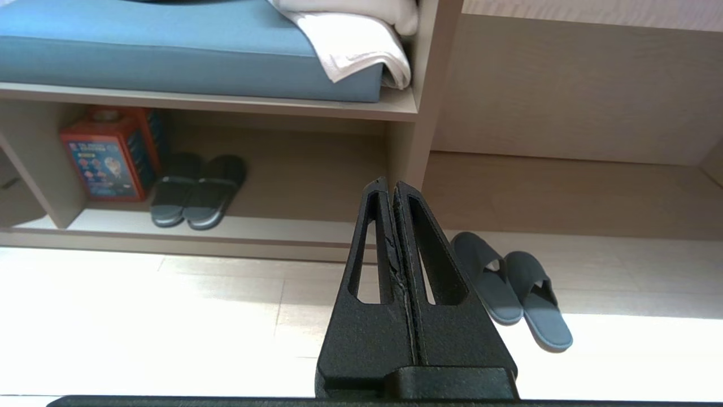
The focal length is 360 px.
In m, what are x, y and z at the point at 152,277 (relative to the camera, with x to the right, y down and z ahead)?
(-0.505, 0.174, 0.863)

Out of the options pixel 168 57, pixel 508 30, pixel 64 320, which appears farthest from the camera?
pixel 508 30

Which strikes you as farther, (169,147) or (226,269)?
(169,147)

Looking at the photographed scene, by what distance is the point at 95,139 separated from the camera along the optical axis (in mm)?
822

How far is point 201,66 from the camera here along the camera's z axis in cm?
62.8

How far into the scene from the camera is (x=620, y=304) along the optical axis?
892 mm

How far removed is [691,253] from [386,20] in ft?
3.524

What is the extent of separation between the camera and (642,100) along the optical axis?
1.183m

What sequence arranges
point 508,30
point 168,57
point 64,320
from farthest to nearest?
point 508,30
point 64,320
point 168,57

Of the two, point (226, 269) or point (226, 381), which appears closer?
point (226, 381)

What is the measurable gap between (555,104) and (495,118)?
19.3 cm

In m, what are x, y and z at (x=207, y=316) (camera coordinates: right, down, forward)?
(-0.346, 0.247, 0.800)

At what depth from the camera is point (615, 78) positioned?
3.731 ft

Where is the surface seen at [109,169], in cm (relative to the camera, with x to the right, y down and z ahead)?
(-61.3, -8.3, 87.2)

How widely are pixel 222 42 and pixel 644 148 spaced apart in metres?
1.431

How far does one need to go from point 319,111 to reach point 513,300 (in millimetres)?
624

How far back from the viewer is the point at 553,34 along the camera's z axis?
1058mm

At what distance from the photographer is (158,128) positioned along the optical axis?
101.4 centimetres

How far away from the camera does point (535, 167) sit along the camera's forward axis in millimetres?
1286

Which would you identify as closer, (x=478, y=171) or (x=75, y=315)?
(x=75, y=315)

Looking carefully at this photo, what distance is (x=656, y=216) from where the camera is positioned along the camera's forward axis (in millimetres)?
1138

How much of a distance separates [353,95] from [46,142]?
69.1cm

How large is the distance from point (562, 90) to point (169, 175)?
1.207 metres
